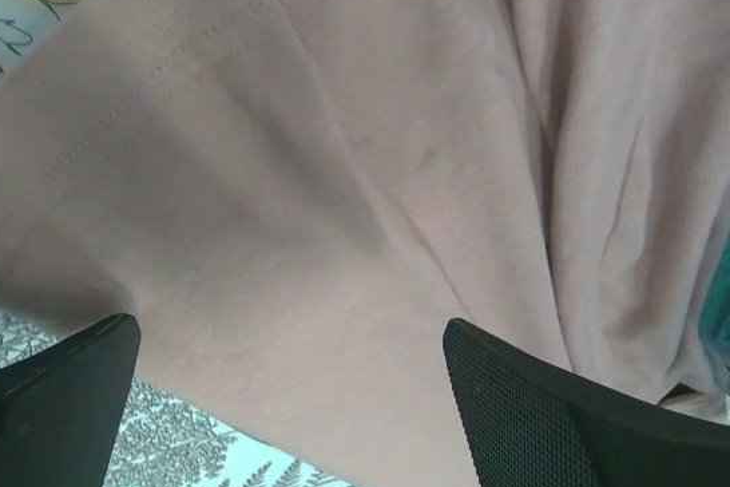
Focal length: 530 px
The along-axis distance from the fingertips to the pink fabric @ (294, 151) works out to 3 centimetres.
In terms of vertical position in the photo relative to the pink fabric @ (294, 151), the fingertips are further down.
